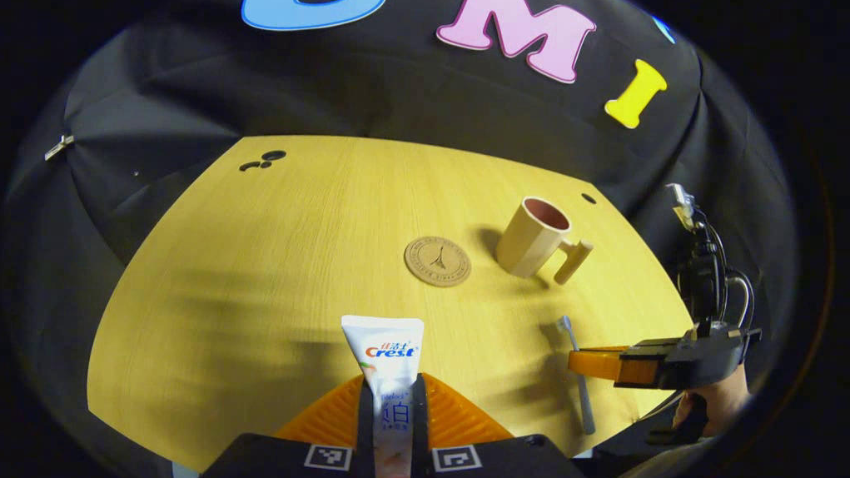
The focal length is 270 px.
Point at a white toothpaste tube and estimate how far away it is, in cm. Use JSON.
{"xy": [384, 337], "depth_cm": 11.5}
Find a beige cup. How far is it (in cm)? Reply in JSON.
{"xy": [539, 225], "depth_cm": 29.7}
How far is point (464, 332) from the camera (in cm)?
29.2
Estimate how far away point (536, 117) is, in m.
0.507
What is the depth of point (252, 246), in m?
0.331
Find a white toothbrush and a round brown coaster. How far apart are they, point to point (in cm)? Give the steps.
White toothbrush: pixel (565, 321), depth ≈ 28.0 cm
Round brown coaster: pixel (435, 258), depth ≈ 36.4 cm
Gap across the image ≈ 18.2 cm
Depth gap = 36.4 − 28.0 = 8.4 cm
Total distance = √(gap across the image² + depth gap²) = √(18.2² + 8.4²) = 20.0 cm
